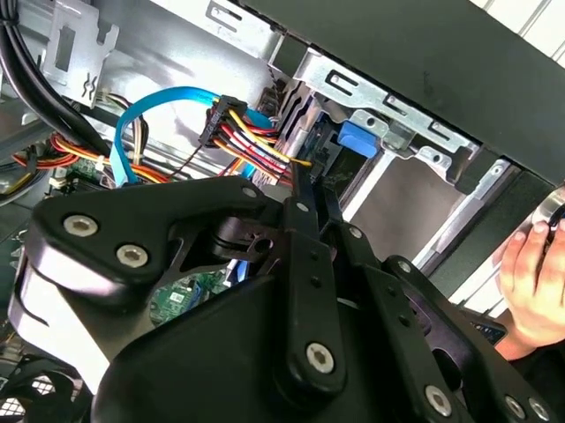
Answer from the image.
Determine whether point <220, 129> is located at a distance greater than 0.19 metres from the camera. No
